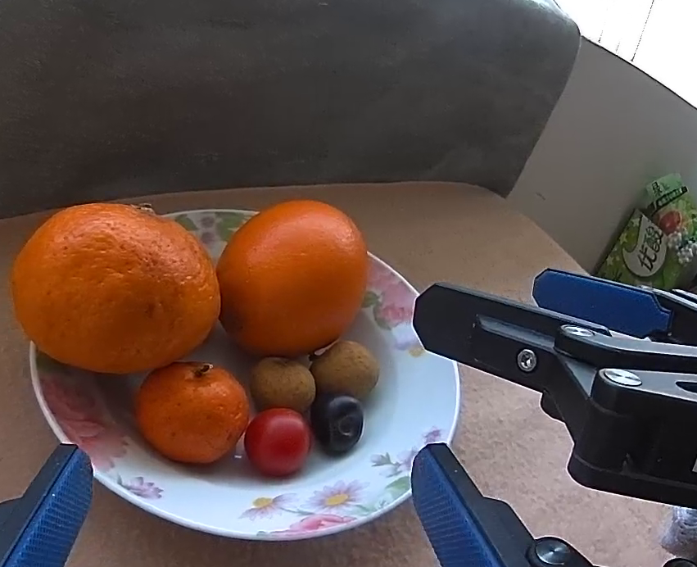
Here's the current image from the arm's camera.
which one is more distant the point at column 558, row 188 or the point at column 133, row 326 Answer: The point at column 558, row 188
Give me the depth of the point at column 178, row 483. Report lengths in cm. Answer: 14.9 centimetres
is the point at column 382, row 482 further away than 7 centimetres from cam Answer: Yes
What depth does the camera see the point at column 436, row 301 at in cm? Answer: 13.0 centimetres
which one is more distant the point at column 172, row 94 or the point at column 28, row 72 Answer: The point at column 172, row 94
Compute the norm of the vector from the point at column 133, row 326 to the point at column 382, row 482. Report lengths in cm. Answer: 10.1 centimetres
